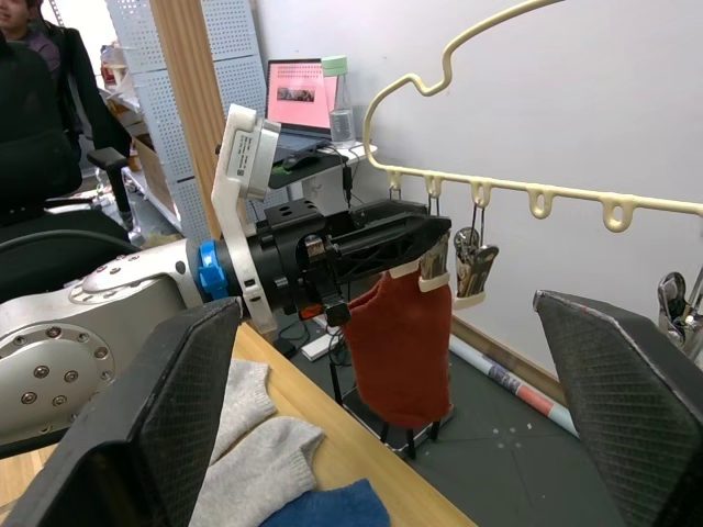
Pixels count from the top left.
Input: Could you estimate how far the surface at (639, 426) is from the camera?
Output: ~69mm.
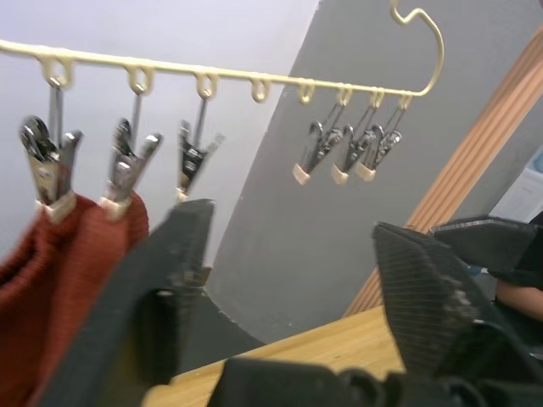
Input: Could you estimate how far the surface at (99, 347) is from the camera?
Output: ~61mm.
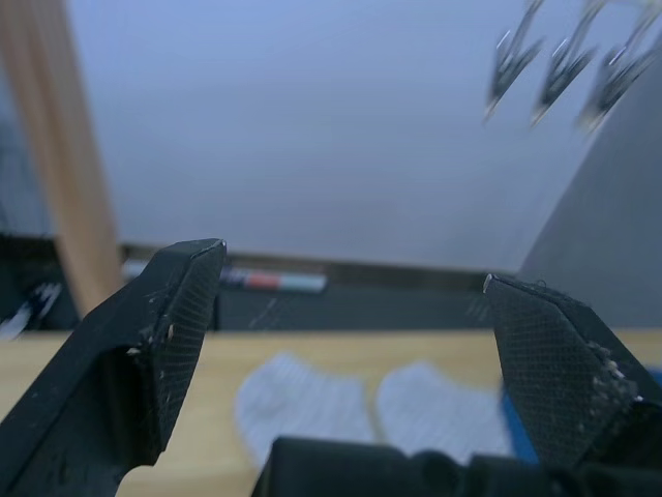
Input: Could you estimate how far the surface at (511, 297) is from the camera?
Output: ~95mm.
